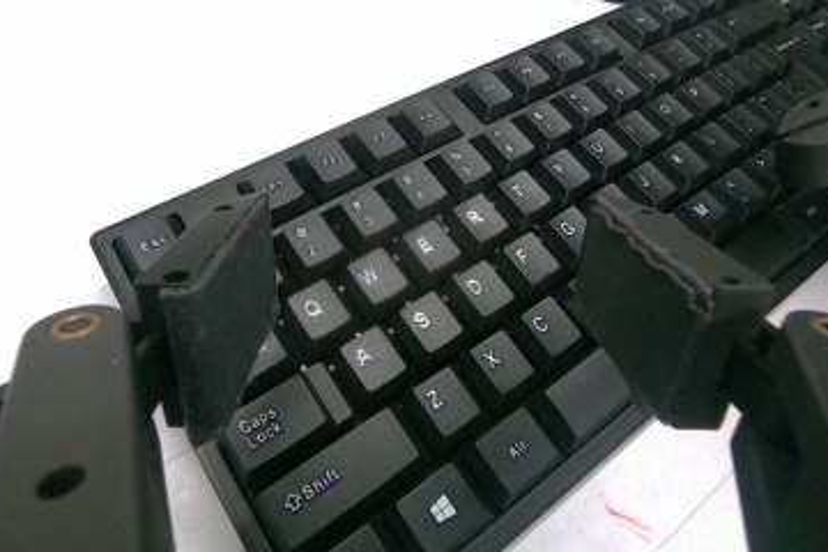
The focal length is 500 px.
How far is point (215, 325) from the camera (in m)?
0.078
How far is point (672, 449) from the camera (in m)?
0.147
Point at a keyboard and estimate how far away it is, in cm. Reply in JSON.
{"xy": [435, 410], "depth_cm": 12.5}
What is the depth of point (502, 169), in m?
0.165
